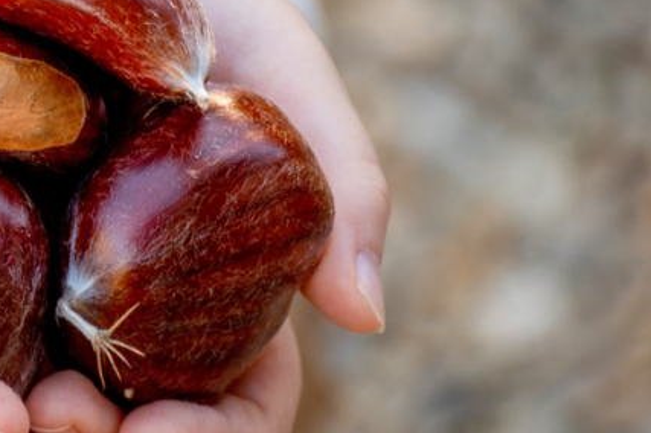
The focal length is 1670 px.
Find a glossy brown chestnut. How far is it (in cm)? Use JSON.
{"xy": [191, 249], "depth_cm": 17.3}
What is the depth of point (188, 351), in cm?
17.5
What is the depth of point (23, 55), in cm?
17.8
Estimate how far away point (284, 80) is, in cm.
19.8
